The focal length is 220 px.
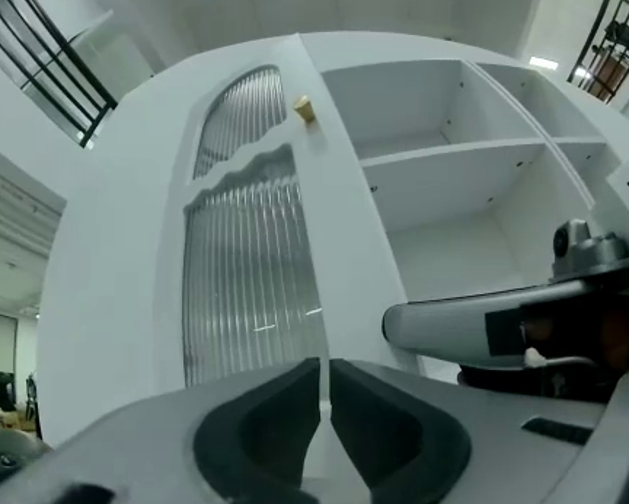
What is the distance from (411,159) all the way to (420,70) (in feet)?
1.202

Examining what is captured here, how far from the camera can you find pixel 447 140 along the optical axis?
0.585 m

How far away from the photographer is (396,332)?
0.365 feet

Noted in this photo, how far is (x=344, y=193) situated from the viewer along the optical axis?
0.576ft

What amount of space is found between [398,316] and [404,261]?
1.285 ft

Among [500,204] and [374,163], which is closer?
[374,163]

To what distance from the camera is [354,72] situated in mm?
429

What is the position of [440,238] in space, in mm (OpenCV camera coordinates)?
(299, -33, 477)

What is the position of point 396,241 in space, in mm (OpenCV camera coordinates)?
(192, -26, 492)

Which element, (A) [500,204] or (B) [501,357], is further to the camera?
(A) [500,204]

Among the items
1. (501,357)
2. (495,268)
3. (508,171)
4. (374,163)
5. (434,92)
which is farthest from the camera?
(434,92)

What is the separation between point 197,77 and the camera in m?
1.154

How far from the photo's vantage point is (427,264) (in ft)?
1.510

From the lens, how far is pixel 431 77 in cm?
44.1

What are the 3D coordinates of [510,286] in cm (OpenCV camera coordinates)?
(45.6, 8.1, 40.5)

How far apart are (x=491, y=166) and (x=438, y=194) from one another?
115 millimetres

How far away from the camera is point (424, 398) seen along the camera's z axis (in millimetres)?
60

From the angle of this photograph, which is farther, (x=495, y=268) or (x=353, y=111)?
(x=353, y=111)

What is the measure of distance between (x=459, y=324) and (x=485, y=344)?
14 millimetres

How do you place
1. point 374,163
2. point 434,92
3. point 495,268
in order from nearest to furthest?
1. point 374,163
2. point 495,268
3. point 434,92

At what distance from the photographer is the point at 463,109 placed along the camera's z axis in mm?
464

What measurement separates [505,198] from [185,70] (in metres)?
2.172

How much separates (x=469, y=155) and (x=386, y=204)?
0.169 m
